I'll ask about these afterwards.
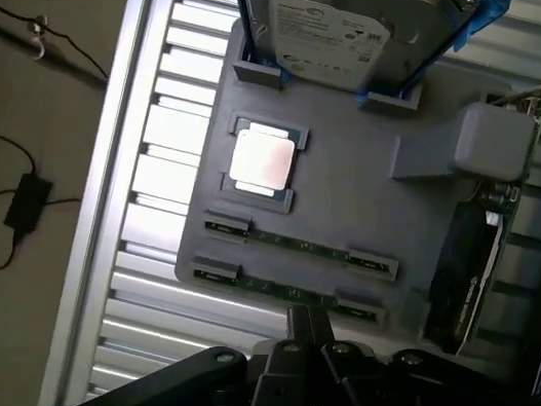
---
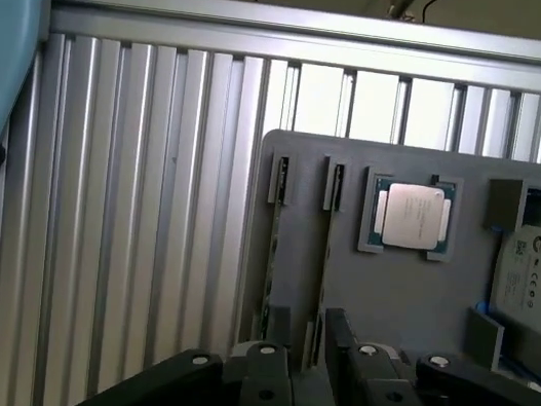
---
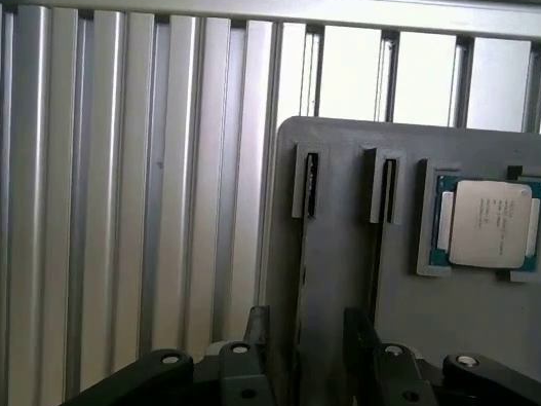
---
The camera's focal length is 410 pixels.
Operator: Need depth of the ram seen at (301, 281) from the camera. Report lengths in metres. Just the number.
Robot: 0.208
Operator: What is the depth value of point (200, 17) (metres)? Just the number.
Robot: 0.213
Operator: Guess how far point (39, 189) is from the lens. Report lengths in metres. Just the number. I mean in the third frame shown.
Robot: 0.219
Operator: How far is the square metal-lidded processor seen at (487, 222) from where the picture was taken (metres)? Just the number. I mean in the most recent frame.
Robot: 0.194
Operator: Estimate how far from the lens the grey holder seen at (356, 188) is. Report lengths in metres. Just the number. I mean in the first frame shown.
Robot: 0.303
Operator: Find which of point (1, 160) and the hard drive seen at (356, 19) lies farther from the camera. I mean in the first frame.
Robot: point (1, 160)
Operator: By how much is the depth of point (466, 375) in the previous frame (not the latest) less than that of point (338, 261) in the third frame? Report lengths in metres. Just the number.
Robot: 0.118
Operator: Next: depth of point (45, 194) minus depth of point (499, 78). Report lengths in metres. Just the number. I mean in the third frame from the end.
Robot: 0.860
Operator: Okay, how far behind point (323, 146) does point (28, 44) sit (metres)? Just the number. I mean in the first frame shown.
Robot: 0.167
